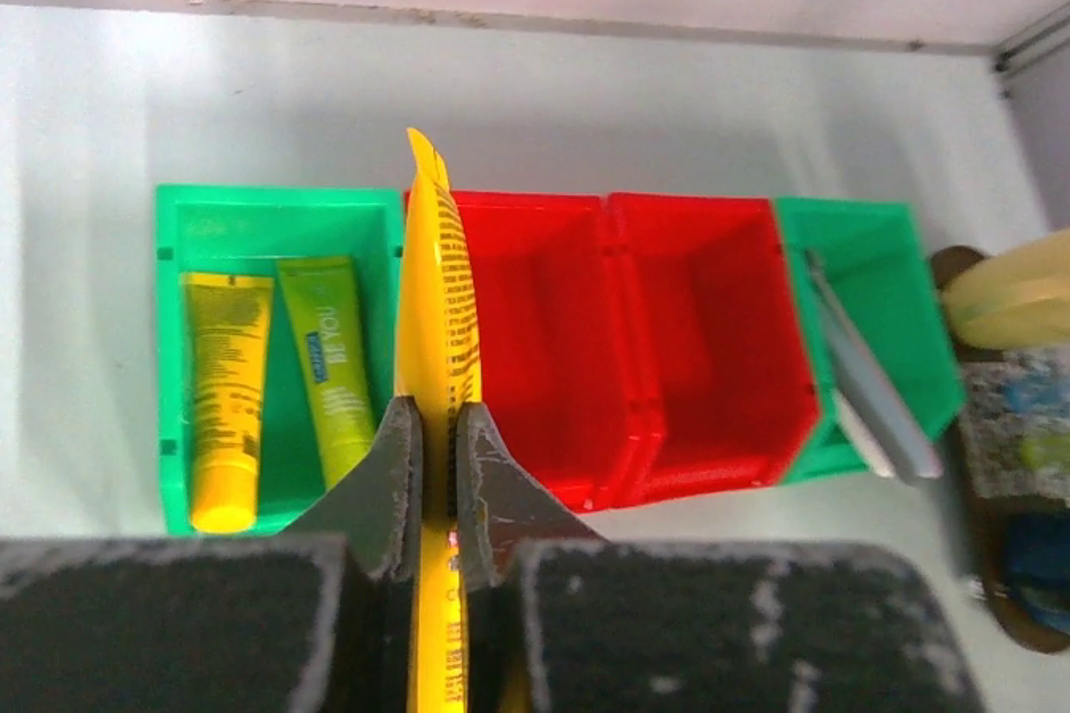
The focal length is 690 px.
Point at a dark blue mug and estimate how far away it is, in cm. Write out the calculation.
Pixel: (1067, 578)
Opposite edges: (1062, 513), (1062, 631)
Span in pixels = 631 - 513 = 118 px
Actual span: about 7.7 cm
Depth = focal length * actual span / span in pixels = 690 * 7.7 / 118 = 45.0 cm
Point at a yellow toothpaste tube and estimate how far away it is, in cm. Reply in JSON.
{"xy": [442, 278], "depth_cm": 13.9}
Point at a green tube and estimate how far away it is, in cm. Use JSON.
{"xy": [326, 356], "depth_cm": 36.8}
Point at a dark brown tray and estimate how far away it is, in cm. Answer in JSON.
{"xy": [986, 586], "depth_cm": 48.5}
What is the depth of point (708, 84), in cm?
55.8
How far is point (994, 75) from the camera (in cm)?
71.4
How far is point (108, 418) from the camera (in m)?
0.36
